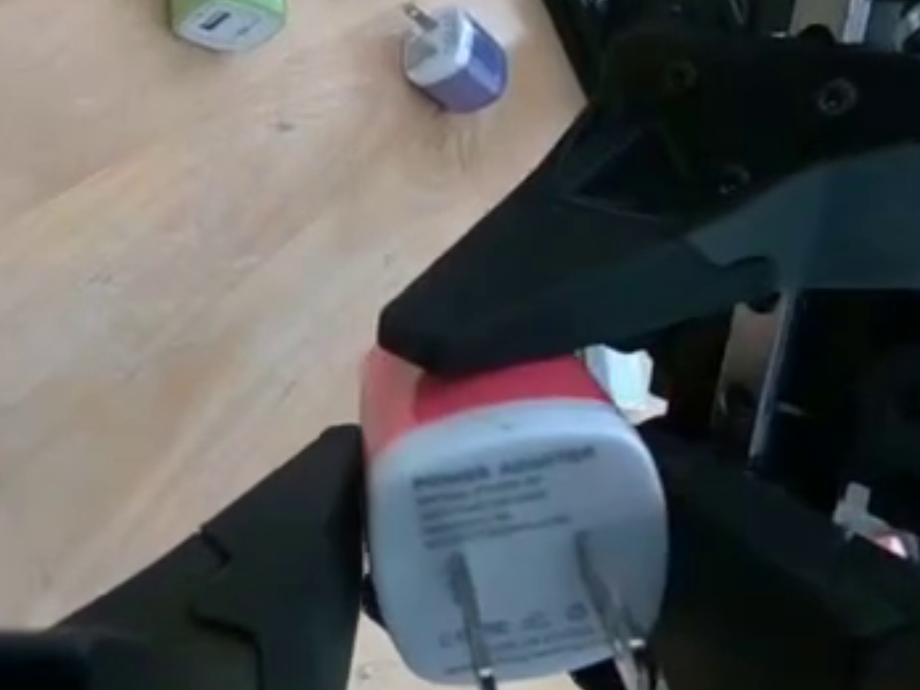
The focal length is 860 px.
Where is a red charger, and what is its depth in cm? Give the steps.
Pixel: (508, 498)
Edge pixels: (508, 369), (525, 678)
Span in pixels = sqrt((525 - 508)**2 + (678 - 369)**2) = 309 px
Real span ~ 3.3 cm
Distance from the camera = focal length * real span / span in pixels = 860 * 3.3 / 309 = 9.2 cm
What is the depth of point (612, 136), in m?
0.131
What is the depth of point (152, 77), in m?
0.246
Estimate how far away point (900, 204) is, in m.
0.110
